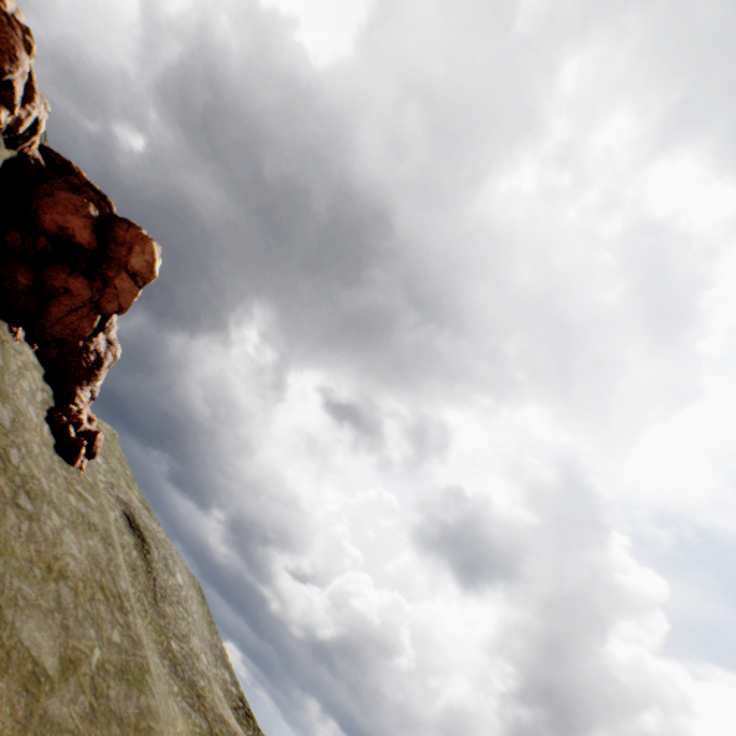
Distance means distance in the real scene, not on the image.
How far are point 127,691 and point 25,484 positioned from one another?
8.24 m

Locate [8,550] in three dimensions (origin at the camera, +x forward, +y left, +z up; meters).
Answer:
(13.51, 10.98, -5.55)

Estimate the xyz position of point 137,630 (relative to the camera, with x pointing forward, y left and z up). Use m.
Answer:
(18.77, 9.76, -11.07)

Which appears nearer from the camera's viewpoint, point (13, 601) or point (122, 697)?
point (13, 601)

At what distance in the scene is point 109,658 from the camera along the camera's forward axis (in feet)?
52.3

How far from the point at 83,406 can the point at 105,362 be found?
3.14m

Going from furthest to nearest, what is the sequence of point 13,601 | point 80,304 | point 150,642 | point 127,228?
1. point 150,642
2. point 127,228
3. point 80,304
4. point 13,601

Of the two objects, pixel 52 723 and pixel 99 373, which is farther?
pixel 99 373

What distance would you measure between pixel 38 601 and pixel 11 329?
467 inches

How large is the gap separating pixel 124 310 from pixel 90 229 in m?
4.31

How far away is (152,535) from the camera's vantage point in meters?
44.4

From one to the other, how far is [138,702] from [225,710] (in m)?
24.3

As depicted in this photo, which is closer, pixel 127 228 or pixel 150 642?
pixel 127 228

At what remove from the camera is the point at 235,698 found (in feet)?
170

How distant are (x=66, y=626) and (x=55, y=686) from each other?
86.7 inches

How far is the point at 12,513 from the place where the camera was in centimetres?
1456

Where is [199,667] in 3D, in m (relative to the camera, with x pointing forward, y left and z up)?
(35.57, 13.55, -23.84)

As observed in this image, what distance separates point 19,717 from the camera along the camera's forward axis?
1095cm

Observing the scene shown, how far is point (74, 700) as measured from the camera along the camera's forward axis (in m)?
13.2

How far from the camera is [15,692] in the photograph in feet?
36.7

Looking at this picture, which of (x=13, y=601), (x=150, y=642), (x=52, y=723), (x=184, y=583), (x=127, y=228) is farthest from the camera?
(x=184, y=583)

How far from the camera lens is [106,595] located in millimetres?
17957

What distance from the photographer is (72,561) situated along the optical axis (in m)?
16.8
